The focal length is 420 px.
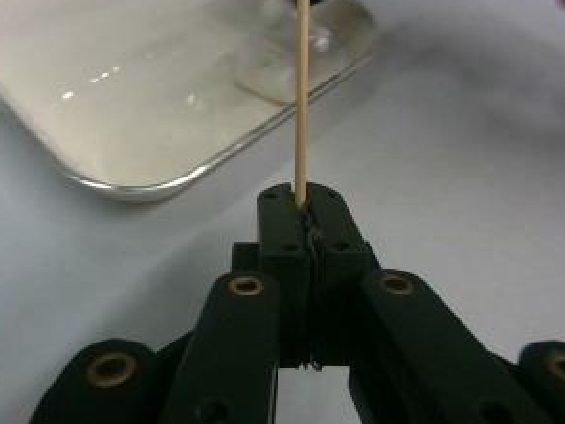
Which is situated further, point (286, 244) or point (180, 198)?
point (180, 198)

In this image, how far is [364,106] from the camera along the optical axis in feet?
0.615

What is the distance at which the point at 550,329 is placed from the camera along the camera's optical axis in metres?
0.153

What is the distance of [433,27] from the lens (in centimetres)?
23.0

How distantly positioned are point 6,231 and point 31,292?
0.022 m

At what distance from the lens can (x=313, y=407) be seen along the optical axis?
121mm

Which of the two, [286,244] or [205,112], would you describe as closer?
[286,244]

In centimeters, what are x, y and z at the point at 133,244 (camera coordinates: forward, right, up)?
(13.1, -4.8, -1.0)

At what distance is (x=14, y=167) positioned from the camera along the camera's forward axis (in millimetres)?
134

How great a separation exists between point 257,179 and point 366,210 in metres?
0.043

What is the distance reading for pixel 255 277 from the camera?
0.075m

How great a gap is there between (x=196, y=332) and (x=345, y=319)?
32 mm

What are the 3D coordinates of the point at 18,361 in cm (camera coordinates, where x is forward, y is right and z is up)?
(10.8, -7.1, -4.0)

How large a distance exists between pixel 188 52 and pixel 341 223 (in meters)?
0.126

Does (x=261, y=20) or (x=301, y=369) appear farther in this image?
(x=261, y=20)

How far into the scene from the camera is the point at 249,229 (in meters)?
0.144

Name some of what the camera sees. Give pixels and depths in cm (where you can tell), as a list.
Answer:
- white tray [43,119]: 14.4 cm
- thin wooden skewer [301,119]

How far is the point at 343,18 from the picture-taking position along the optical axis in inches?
7.72
